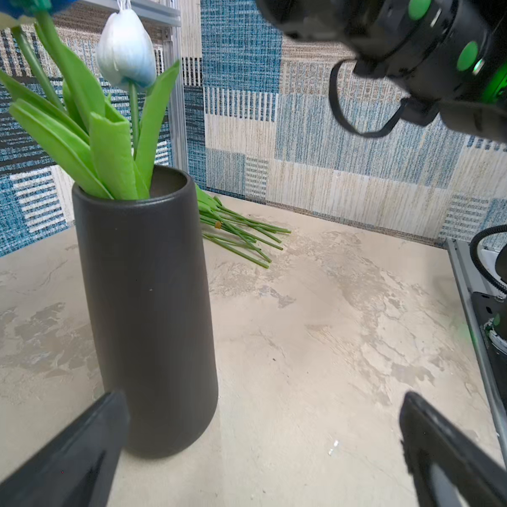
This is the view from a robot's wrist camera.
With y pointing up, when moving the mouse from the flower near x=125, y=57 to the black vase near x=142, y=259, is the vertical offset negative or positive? negative
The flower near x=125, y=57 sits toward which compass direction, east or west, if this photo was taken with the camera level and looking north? west
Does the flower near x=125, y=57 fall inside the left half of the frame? yes
